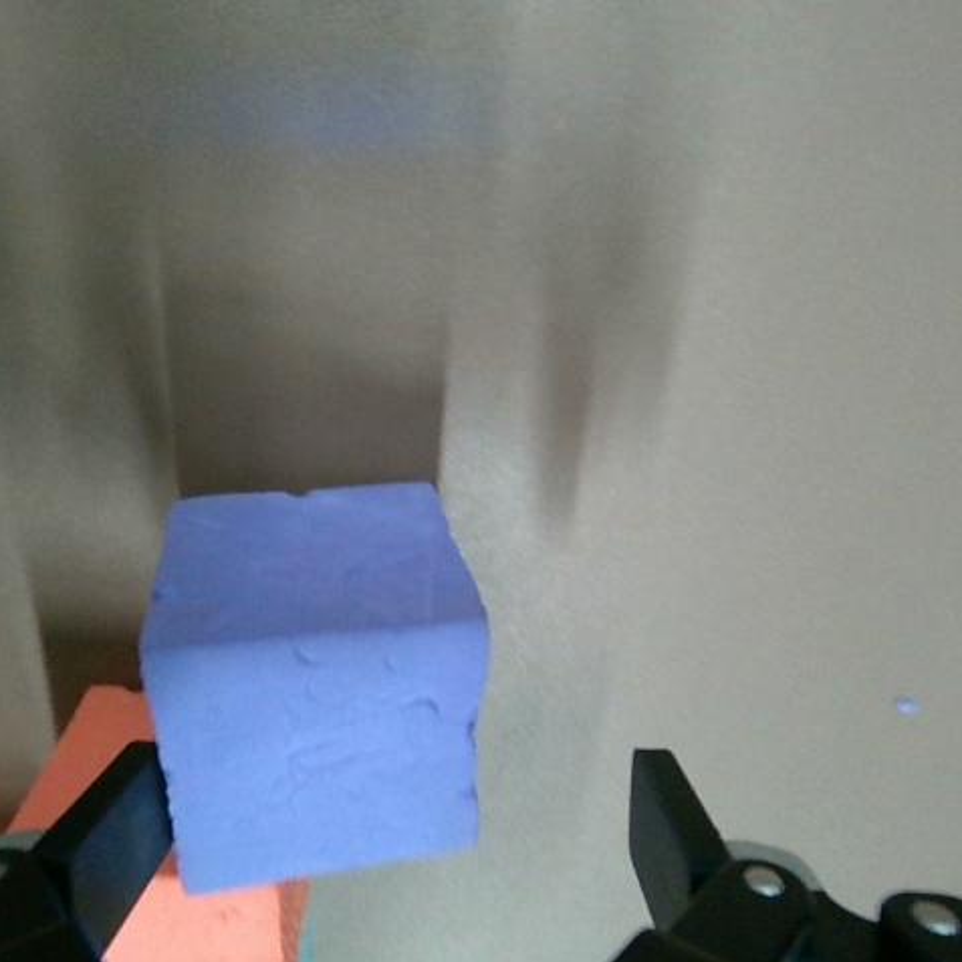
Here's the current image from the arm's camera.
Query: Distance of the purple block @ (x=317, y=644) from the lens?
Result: About 127mm.
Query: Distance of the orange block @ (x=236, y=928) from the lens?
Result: About 168mm.
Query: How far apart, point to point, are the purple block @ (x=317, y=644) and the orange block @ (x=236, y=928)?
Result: About 85mm.
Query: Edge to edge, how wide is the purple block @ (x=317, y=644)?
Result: About 55mm.
